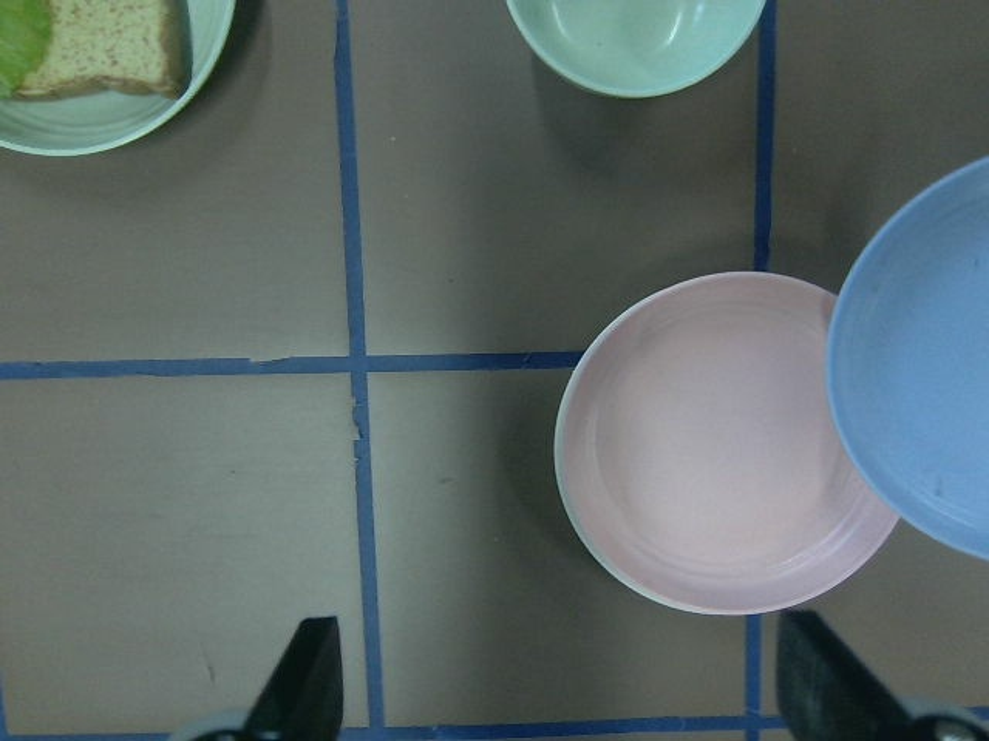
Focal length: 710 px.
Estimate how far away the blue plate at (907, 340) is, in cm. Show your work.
Actual span: about 16.4 cm
Edge pixels: (908, 203), (908, 521)
Span in pixels = 521 - 203 = 318 px
Distance from the camera = focal length * actual span / span in pixels = 710 * 16.4 / 318 = 36.6 cm
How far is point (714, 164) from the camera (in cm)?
42.2
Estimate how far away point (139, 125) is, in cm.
39.8
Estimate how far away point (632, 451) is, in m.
0.43
